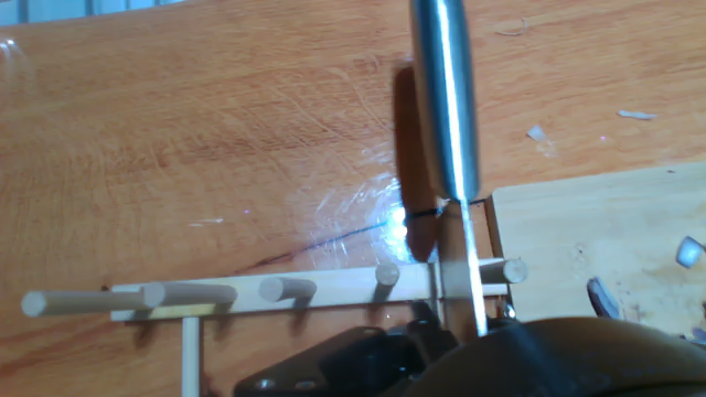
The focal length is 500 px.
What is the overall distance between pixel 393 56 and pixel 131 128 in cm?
17.0

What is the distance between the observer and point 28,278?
29.8 centimetres

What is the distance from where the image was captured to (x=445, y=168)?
0.184m

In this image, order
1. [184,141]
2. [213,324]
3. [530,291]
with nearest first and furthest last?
[530,291]
[213,324]
[184,141]

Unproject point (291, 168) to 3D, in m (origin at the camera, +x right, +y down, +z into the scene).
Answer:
(-0.042, -0.020, 0.305)

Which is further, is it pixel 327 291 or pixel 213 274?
pixel 213 274

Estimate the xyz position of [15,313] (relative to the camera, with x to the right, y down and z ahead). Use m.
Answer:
(-0.203, 0.067, 0.294)

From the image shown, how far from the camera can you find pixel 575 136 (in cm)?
30.1

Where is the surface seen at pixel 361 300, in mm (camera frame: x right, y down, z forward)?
(1, 55, 275)

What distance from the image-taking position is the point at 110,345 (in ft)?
0.948

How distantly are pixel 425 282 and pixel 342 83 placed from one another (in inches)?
5.26

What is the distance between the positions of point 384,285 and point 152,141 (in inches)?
6.68

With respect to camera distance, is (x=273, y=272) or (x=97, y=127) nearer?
(x=273, y=272)

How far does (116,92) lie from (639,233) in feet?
1.054

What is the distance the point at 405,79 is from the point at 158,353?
219 millimetres

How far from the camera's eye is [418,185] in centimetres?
30.0

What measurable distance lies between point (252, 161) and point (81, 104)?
11.7 cm

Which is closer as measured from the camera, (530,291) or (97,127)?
(530,291)

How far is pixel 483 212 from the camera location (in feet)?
0.967

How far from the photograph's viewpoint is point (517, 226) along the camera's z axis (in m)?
0.275

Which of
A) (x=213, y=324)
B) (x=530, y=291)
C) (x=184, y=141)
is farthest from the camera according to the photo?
(x=184, y=141)

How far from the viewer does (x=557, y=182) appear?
27.9 centimetres

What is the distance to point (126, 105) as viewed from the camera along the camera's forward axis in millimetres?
316
